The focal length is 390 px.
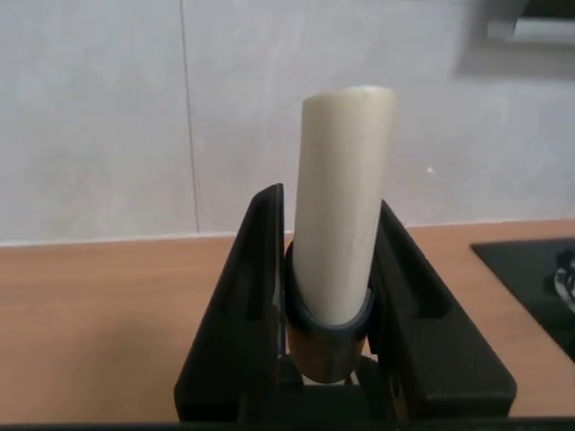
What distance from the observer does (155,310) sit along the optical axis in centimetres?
54.8

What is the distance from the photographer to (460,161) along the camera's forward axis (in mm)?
798

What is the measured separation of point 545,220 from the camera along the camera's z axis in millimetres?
946

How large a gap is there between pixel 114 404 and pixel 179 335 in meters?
0.114

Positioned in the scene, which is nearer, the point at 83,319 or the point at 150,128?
the point at 83,319

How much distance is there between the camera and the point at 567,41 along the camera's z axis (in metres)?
0.585

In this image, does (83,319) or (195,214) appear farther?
(195,214)

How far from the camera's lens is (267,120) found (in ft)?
2.170

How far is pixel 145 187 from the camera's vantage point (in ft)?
2.255

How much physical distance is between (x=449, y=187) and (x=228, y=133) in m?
0.488

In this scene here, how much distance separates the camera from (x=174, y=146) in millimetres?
655

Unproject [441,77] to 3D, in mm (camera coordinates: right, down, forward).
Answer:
(272, -245, 683)

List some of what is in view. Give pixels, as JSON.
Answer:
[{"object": "knife", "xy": [346, 168]}]

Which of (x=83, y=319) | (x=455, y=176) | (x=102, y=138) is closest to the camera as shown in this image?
(x=83, y=319)

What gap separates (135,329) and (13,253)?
272 millimetres

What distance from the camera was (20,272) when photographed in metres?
0.582

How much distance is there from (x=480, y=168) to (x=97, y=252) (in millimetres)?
765

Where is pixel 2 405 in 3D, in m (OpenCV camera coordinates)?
(-0.305, 0.204, 0.410)
